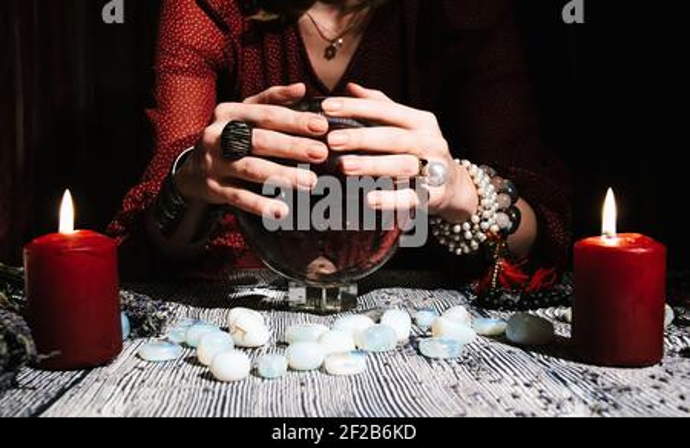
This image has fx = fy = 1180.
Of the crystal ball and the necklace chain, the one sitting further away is the necklace chain.
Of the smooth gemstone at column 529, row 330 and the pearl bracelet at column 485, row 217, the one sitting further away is the pearl bracelet.
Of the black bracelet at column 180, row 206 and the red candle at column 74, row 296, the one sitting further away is the black bracelet.
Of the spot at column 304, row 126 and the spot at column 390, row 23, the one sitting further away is the spot at column 390, row 23.
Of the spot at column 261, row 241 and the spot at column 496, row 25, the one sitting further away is the spot at column 496, row 25.
